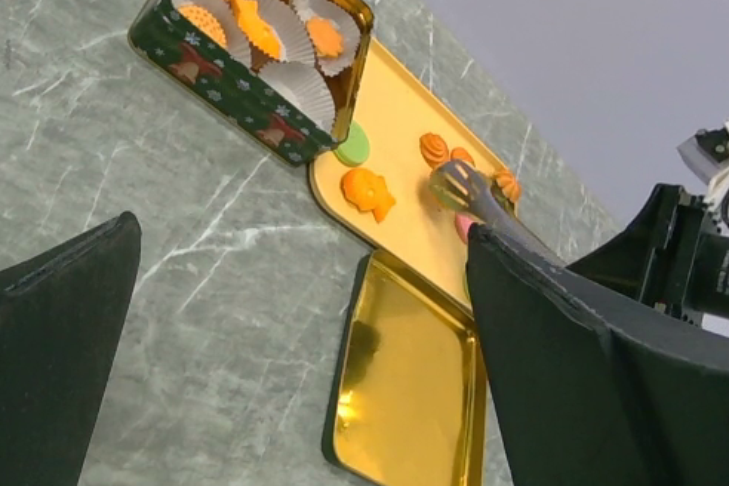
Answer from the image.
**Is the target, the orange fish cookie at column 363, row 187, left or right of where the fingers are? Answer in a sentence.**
To bring the tool in line with the orange fish cookie at column 363, row 187, nudge it right.

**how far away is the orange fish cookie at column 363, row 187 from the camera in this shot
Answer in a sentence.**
Seen from the camera, the orange fish cookie at column 363, row 187 lies at a depth of 19.8 in.

